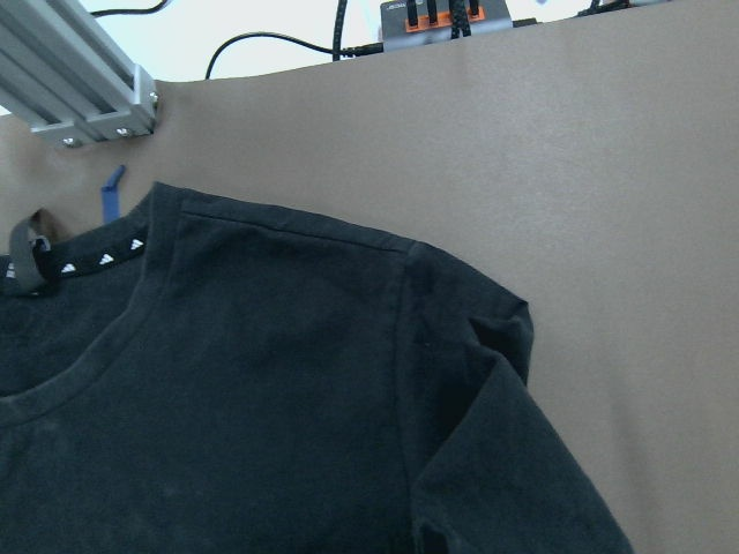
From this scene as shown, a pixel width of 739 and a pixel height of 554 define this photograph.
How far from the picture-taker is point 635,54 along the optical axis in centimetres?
28.5

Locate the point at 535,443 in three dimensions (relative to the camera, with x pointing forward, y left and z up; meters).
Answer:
(0.218, -0.067, -0.069)

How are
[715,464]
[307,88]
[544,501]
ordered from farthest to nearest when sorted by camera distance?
[307,88]
[715,464]
[544,501]

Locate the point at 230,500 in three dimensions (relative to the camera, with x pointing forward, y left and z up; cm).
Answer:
(25.6, 6.7, -10.8)

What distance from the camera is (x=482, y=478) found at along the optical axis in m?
0.215

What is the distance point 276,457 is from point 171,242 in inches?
4.95

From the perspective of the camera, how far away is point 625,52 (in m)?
0.286

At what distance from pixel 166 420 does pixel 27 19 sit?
19.3cm

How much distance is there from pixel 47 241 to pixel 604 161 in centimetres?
30.2

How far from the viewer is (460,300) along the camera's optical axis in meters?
0.259

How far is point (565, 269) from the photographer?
0.859ft

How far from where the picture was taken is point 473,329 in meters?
0.257

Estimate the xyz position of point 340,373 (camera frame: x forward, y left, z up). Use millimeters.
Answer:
(261, 15, -48)

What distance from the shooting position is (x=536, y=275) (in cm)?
26.3

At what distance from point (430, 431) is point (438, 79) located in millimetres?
189

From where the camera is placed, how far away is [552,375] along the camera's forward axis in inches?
9.85

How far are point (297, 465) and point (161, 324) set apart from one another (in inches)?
4.04

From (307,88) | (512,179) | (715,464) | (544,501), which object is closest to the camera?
(544,501)

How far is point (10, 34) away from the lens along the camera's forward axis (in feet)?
0.756

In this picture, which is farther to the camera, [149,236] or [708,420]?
[149,236]

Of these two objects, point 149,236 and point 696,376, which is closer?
point 696,376

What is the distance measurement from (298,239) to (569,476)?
16.8cm

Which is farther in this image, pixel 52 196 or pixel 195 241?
pixel 52 196
